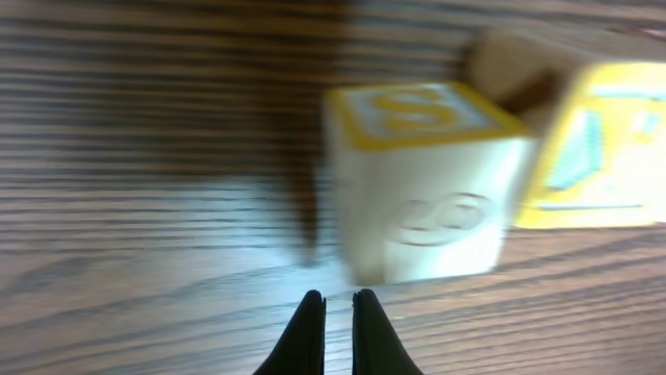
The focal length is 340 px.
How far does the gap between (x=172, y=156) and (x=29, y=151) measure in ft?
0.097

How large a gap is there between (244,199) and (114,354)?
3.29 inches

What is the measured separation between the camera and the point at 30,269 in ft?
0.301

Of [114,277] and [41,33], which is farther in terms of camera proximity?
[114,277]

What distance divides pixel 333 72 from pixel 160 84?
0.117 ft

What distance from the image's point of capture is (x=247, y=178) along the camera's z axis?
3.29 inches

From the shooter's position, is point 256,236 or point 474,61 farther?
point 256,236

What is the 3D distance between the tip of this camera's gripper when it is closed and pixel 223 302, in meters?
0.037

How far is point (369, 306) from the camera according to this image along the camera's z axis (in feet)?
0.264

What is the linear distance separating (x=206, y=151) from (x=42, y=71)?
0.109 ft

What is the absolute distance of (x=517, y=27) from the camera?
7.0cm

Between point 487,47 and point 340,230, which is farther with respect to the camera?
point 340,230

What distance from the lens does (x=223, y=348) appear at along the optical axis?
12.3cm

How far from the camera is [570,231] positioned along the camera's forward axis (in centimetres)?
10.8

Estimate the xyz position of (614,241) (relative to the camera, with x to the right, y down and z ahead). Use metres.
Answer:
(0.095, 0.018, 0.113)

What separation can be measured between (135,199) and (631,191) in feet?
0.340

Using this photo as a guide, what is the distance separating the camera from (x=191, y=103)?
0.235ft

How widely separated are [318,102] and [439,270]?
0.142 feet

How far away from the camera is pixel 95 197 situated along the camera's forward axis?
81mm

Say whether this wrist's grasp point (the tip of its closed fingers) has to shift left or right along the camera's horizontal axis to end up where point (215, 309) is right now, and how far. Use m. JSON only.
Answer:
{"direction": "left", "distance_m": 0.038}

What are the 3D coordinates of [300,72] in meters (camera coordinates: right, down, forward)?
(-0.007, -0.024, 0.071)

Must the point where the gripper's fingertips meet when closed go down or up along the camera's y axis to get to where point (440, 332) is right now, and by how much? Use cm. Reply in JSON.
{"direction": "down", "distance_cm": 2.3}

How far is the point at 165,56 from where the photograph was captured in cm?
6.6

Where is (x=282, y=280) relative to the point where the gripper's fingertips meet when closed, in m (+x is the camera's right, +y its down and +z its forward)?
(-0.015, -0.005, 0.011)

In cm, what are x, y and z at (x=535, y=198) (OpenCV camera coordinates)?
(3.4, 0.2, 5.6)
